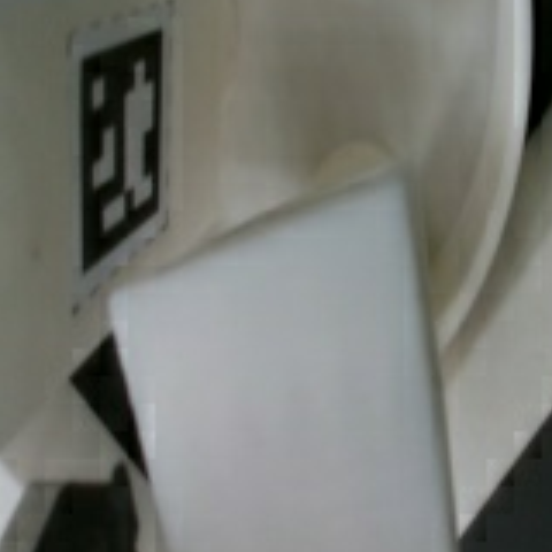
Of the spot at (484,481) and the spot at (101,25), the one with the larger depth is the spot at (484,481).
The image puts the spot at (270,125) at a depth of 14cm.
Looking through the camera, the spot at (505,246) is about 13cm away.
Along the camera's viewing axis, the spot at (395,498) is 7cm out.
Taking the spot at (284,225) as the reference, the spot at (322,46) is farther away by 7cm.
